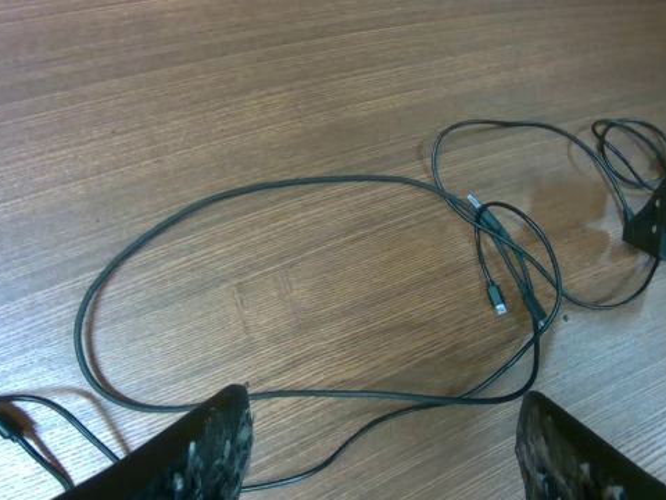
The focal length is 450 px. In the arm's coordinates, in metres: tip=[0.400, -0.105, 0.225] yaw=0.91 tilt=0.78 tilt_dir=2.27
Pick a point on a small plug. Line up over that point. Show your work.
Small plug: at (3, 422)
Spot straight below the gripper: (322, 397)
Offset right in the picture ≈ -0.187 m
Offset up in the picture ≈ -0.017 m
Picture right, in the arm's axes = (cos(yaw), sin(yaw)) = (cos(0.91), sin(0.91)) = (0.614, 0.790)
Picture up, in the arm's axes = (-sin(yaw), cos(yaw)) = (-0.790, 0.614)
Move = offset right · picture right + offset up · picture up = -0.187 · (0.614, 0.790) + (-0.017) · (-0.790, 0.614) = (-0.101, -0.158) m
New position = tip + move = (0.400, -0.105) + (-0.101, -0.158) = (0.299, -0.263) m
Length of the move = √((-0.101)² + (-0.158)²) = 0.188 m
Already lined up (within 0.02 m)? 0.188 ≥ 0.02, so no
